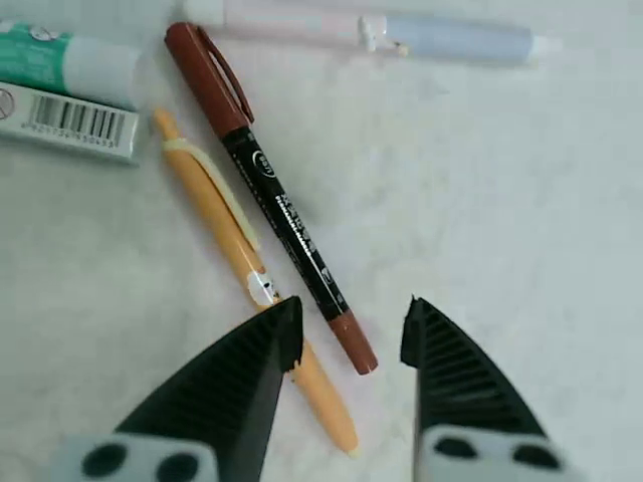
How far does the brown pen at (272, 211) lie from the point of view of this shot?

0.174 metres

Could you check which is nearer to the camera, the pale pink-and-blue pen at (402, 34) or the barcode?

The barcode

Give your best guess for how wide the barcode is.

0.011 metres

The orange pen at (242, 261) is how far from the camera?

0.173 metres

